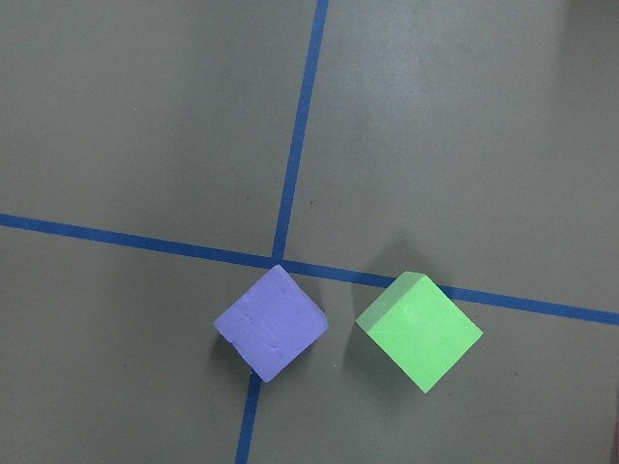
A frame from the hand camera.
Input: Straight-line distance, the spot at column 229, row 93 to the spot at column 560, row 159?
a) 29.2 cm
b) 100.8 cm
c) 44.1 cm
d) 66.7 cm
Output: a)
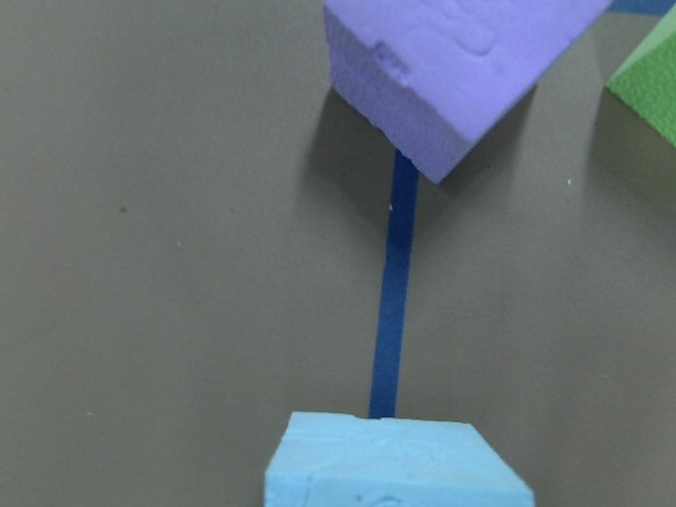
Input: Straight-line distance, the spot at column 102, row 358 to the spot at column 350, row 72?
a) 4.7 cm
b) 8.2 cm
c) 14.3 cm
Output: c)
